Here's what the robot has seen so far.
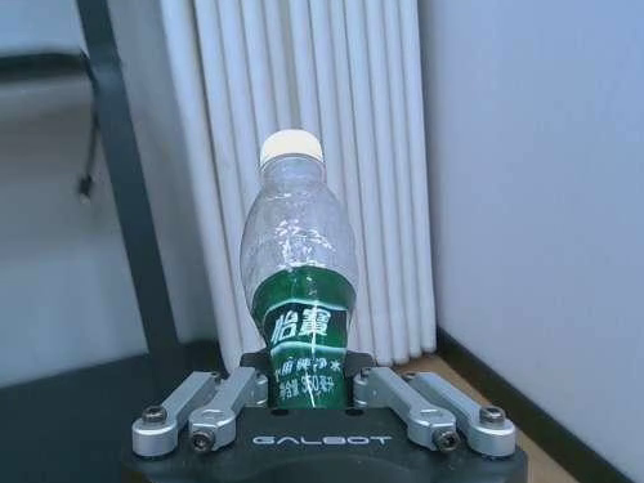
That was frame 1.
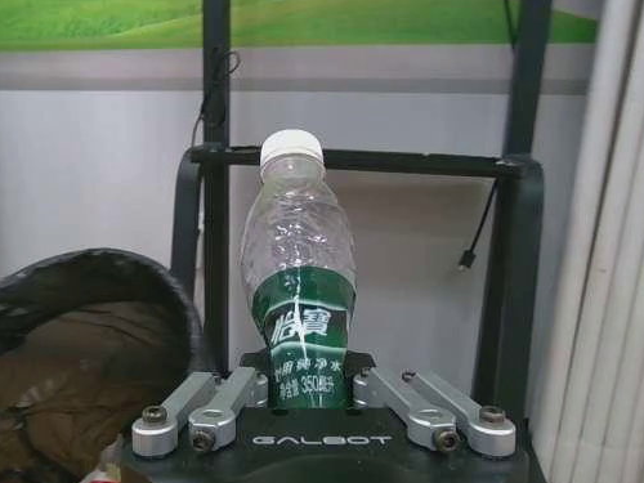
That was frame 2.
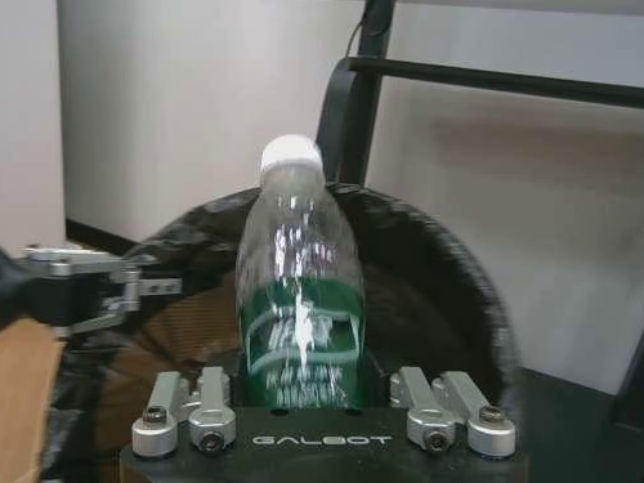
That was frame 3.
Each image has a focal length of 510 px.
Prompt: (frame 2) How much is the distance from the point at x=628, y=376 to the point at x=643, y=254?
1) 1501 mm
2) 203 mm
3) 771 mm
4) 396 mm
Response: 2)

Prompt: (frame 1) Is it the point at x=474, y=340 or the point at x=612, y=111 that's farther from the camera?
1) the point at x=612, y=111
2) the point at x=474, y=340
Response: 2)

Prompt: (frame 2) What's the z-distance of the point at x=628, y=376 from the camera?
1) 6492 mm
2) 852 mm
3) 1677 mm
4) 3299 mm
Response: 2)

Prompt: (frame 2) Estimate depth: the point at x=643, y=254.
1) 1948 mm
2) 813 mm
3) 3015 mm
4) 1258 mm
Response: 2)

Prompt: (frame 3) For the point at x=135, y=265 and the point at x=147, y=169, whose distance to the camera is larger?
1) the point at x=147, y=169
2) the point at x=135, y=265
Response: 1)

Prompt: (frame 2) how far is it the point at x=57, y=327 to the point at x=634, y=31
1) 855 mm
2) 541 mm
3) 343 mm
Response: 1)

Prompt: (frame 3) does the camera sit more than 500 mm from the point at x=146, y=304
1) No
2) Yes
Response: 1)

